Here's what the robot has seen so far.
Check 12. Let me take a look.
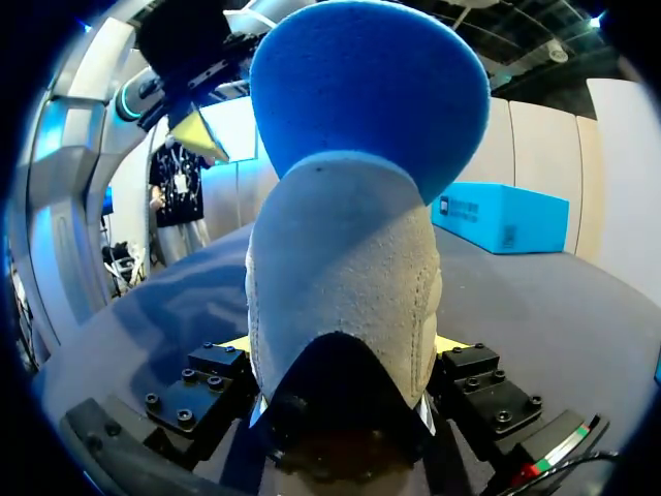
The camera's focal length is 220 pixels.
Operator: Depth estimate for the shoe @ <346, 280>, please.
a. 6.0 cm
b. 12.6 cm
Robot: a
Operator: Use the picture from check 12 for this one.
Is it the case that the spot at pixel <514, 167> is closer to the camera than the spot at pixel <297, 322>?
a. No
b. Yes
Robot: a
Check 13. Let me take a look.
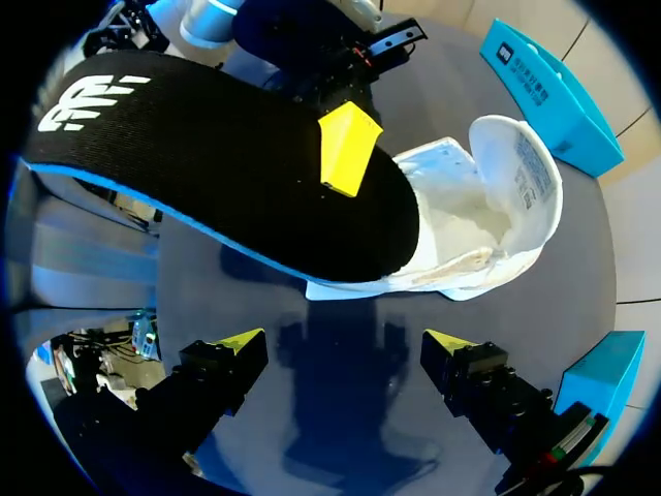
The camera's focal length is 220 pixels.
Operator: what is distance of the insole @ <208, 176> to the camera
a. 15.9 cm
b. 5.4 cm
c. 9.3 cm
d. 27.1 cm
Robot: b
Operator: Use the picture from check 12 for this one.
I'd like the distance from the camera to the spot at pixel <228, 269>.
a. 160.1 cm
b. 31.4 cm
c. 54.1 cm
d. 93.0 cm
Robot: b
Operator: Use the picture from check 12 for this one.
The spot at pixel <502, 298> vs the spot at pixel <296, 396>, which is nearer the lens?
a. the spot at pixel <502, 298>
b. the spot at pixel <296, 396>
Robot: b
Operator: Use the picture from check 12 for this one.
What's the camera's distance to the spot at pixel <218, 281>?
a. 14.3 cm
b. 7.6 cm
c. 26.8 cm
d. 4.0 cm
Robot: c
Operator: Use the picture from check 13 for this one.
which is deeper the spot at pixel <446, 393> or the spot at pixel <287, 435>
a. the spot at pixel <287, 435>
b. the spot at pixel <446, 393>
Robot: a
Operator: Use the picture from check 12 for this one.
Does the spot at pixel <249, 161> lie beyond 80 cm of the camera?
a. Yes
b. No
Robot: a
